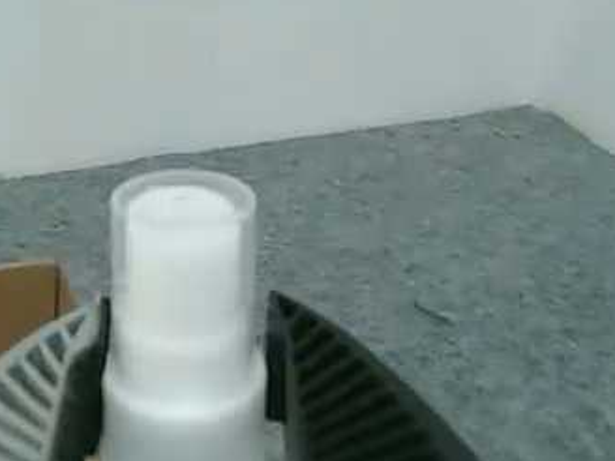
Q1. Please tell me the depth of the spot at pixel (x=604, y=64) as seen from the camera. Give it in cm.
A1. 78.9 cm

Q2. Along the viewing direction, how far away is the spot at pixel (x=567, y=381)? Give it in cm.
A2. 48.6 cm

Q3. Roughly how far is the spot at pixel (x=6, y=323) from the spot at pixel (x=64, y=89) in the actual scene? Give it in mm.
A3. 199 mm

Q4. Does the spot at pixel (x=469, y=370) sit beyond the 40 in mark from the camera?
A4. no

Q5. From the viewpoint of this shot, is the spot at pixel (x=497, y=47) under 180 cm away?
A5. yes

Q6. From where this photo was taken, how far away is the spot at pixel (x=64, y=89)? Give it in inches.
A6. 20.7 in

